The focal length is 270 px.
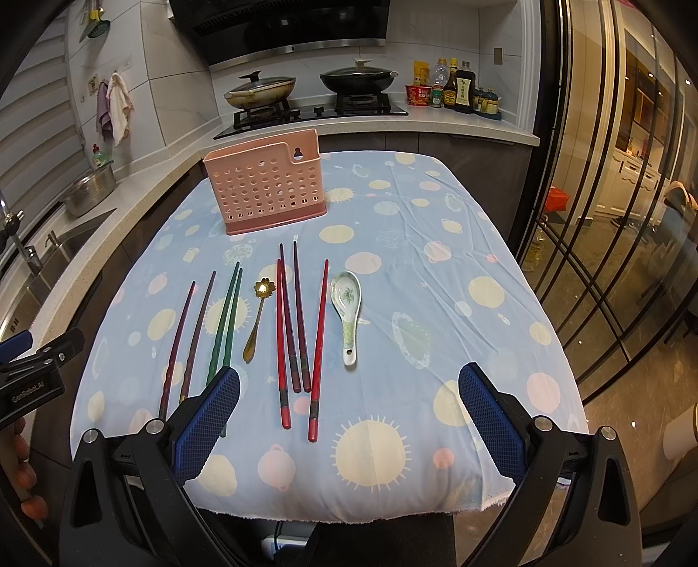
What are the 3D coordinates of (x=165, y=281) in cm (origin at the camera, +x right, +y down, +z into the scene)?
(-30.3, -2.0, 37.0)

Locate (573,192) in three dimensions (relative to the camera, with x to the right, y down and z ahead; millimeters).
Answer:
(1338, -608, 1125)

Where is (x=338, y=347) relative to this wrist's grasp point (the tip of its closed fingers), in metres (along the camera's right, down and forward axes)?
(-0.014, 0.021, 0.153)

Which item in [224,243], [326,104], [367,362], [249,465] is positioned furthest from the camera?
[326,104]

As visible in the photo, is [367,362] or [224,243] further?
[224,243]

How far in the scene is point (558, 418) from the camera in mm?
200

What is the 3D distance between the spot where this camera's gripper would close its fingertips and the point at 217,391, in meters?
0.065

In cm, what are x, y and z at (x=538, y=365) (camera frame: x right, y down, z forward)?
(21.4, 8.2, 24.6)

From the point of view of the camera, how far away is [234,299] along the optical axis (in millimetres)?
331

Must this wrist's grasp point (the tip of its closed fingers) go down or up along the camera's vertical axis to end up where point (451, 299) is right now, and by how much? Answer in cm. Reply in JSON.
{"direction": "up", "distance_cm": 2.8}

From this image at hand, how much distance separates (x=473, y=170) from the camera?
0.906 metres

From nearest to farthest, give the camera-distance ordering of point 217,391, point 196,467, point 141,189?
point 196,467 < point 217,391 < point 141,189

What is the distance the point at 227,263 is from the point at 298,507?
0.344 metres

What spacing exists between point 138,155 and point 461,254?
3.897 ft

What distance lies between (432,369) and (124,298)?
491mm

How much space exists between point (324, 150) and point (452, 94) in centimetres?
72.6

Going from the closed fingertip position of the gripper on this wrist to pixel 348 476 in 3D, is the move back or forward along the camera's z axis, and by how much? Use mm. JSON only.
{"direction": "forward", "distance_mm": 62}

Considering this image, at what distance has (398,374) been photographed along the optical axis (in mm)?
257

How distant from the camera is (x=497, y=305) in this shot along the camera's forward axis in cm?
30.8

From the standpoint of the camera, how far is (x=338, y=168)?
59.8 centimetres

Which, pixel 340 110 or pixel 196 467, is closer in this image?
pixel 196 467

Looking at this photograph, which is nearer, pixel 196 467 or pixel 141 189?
pixel 196 467

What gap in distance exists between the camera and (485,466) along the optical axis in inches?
7.19

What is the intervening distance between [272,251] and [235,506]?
343mm

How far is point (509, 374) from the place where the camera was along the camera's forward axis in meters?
0.244

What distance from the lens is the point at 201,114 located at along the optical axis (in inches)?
37.31

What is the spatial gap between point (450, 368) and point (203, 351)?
27.7 cm
